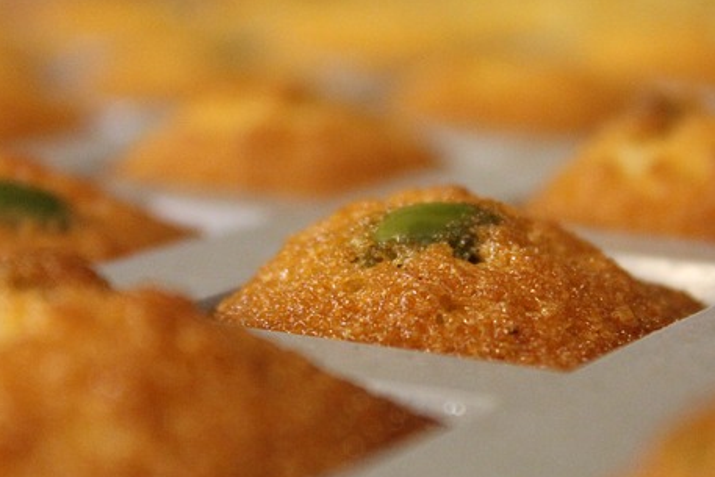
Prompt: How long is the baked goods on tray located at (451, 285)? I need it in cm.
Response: 5.1 cm

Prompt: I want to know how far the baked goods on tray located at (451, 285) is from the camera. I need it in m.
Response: 0.256 m

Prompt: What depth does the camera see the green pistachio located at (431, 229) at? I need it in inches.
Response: 10.4 in

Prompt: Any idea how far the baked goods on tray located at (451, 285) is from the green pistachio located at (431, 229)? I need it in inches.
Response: 0.4 in

